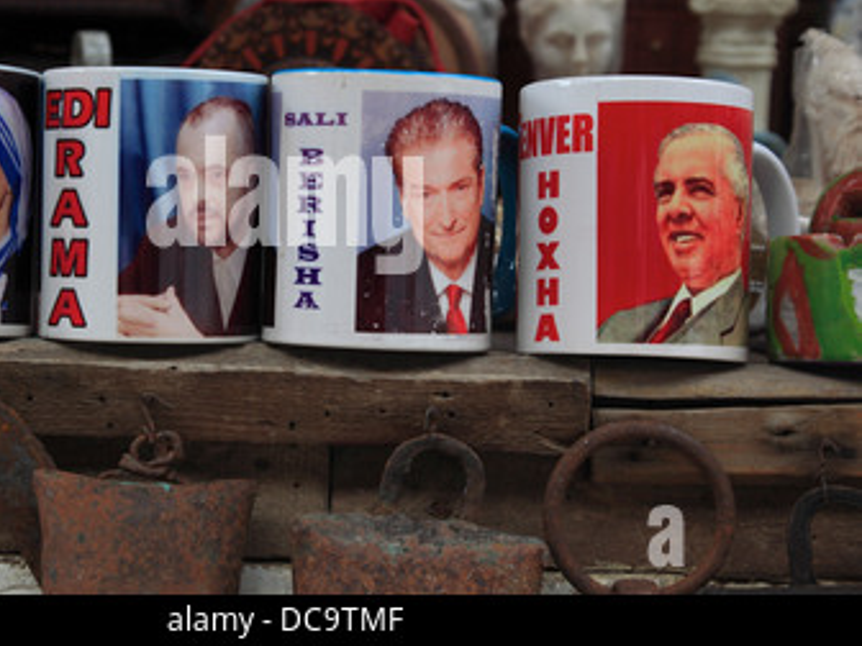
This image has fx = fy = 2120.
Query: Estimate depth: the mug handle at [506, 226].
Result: 78.3 cm.
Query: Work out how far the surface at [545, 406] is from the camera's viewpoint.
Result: 72.7 cm.
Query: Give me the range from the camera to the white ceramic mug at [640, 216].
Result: 71.9 cm.
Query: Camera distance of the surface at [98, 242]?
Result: 73.1 cm.
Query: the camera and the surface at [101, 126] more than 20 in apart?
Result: Yep.
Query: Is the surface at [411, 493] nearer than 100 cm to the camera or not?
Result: Yep.
